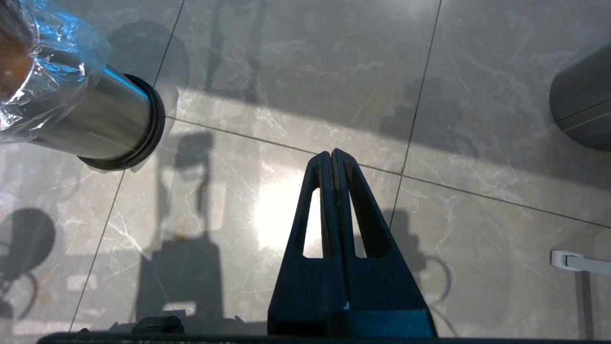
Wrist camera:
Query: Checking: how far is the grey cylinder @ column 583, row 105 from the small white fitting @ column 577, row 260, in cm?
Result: approximately 28.6 cm
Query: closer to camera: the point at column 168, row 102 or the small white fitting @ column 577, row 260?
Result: the small white fitting @ column 577, row 260
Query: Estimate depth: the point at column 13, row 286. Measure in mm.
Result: approximately 662 mm
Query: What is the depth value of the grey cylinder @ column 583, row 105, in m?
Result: approximately 0.569 m
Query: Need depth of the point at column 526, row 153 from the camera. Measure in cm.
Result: approximately 62.4 cm
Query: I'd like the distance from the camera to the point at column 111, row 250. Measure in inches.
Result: approximately 25.9 in
